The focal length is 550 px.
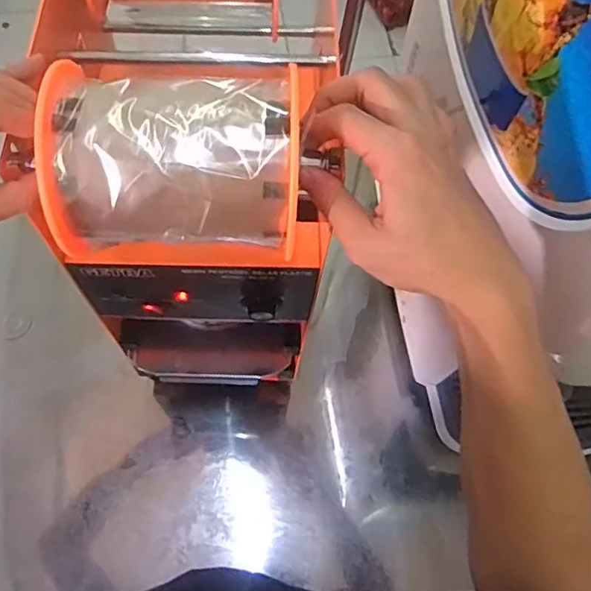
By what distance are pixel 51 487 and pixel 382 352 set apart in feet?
1.617

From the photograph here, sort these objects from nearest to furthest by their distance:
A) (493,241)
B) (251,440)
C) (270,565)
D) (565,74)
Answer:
1. (493,241)
2. (565,74)
3. (270,565)
4. (251,440)

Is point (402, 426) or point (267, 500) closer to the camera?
point (267, 500)

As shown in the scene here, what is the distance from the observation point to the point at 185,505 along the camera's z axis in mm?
697

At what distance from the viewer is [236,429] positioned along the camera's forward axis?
2.434 feet

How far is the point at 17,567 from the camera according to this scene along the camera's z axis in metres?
0.659

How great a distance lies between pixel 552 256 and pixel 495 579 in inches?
8.17

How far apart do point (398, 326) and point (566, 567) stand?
50.6 cm

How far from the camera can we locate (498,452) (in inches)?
12.75

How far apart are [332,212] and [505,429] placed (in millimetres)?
155

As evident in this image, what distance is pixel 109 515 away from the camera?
0.693 m

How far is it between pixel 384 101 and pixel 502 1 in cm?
16.9

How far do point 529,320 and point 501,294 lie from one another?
0.066 ft

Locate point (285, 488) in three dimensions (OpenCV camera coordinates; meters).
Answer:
(-0.014, 0.252, 0.718)

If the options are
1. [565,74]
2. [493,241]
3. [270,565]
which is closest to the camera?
[493,241]

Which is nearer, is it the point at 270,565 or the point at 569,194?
the point at 569,194

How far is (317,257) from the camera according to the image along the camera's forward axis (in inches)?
17.06

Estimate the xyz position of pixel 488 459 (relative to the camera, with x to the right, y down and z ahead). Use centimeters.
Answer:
(11.3, 9.6, 33.2)

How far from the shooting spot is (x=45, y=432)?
0.731 meters

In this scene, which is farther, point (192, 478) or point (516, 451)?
point (192, 478)

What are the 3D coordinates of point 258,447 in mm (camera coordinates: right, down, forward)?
(-51, 206, 743)

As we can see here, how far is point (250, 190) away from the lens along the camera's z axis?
0.974 ft

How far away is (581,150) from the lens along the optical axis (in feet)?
1.094
